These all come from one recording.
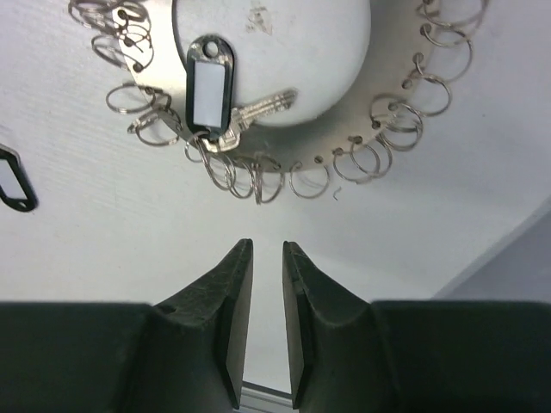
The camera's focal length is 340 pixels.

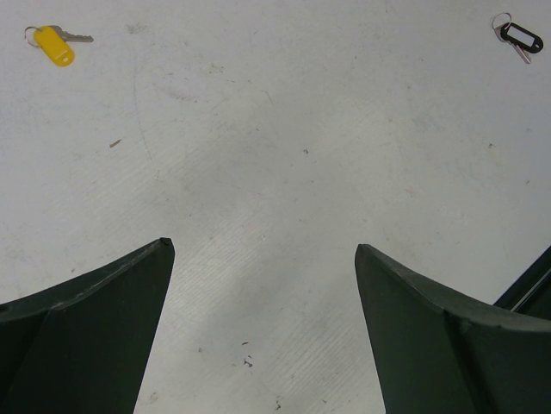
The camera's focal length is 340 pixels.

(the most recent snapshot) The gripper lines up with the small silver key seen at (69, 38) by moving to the left.
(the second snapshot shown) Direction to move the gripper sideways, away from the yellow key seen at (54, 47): right.
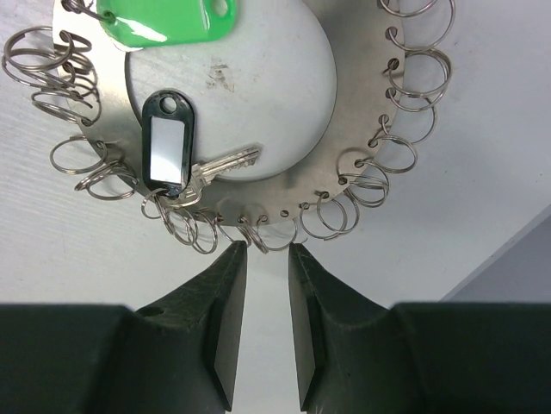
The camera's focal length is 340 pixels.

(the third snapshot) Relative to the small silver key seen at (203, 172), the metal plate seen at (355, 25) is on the right in the image.
